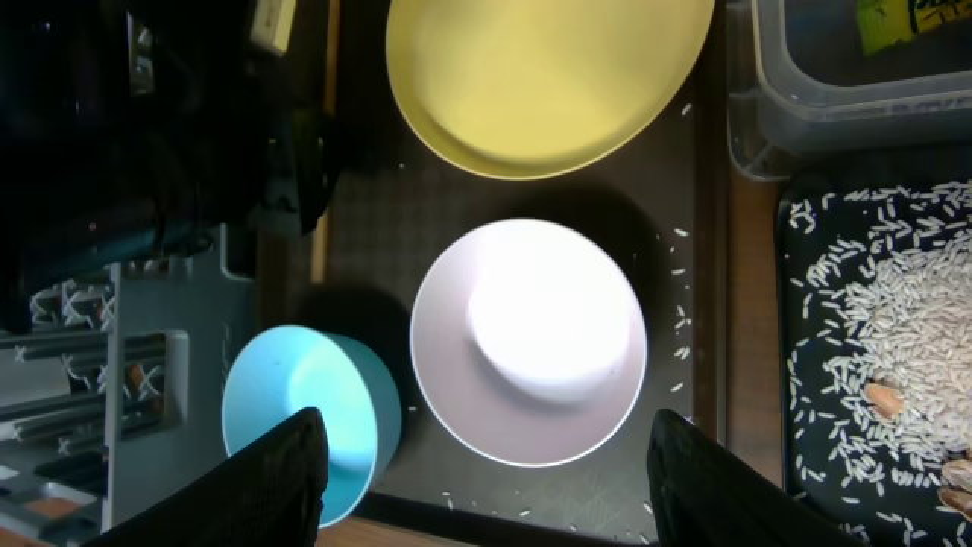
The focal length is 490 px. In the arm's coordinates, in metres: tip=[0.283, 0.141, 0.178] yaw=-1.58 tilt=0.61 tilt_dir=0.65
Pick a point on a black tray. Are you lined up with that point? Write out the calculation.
Black tray: at (919, 167)
Where the gripper would land, going straight down: (616, 352)
Gap right in the image ~ 0.130 m
Gap up in the image ~ 0.085 m
Image right, in the arm's axes = (cos(yaw), sin(yaw)) = (cos(-1.58), sin(-1.58)) = (-0.009, -1.000)
Image up, in the arm's axes = (-sin(yaw), cos(yaw)) = (1.000, -0.009)
Move = gap right * image right + gap up * image up = 0.130 * (-0.009, -1.000) + 0.085 * (1.000, -0.009) = (0.084, -0.131) m
New position = tip + move = (0.283, 0.141) + (0.084, -0.131) = (0.367, 0.010) m
Distance to move = sqrt(0.084**2 + (-0.131)**2) = 0.156 m
Lined up (within 0.02 m)? 0.156 >= 0.02, so no
